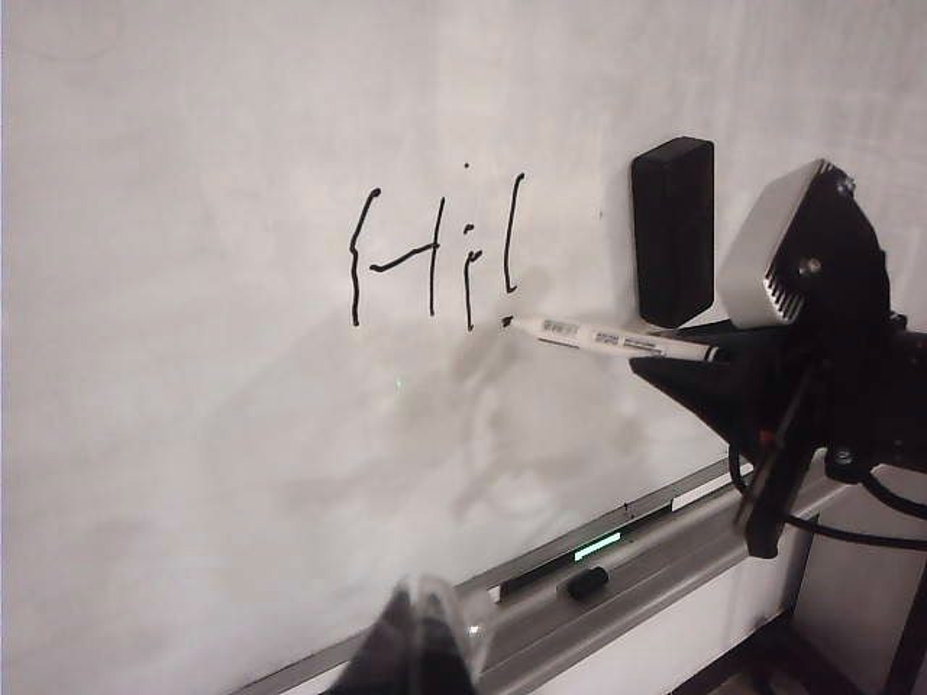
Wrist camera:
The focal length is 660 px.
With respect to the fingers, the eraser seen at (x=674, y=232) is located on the right.
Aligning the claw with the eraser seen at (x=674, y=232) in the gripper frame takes 0.134 meters right and 0.061 meters down.
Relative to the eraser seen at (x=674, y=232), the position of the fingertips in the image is lower.
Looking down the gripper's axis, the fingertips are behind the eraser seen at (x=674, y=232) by 0.347 meters.
